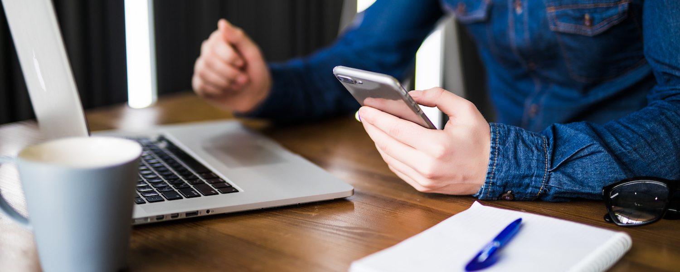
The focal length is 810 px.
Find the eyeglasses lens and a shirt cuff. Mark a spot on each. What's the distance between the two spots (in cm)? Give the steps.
Eyeglasses lens: at (638, 201), depth ≈ 81.8 cm
Shirt cuff: at (515, 164), depth ≈ 87.8 cm
Difference across the image ≈ 11.6 cm
Depth difference = 87.8 - 81.8 = 6.0 cm
Total distance = sqrt(difference across the image^2 + depth difference^2) = sqrt(11.6^2 + 6.0^2) = 13.1 cm
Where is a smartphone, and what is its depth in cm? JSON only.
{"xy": [381, 93], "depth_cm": 79.5}
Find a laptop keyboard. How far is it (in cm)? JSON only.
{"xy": [174, 175], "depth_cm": 91.3}
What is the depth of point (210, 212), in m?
0.811
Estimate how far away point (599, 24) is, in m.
1.113
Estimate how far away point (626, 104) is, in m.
1.226
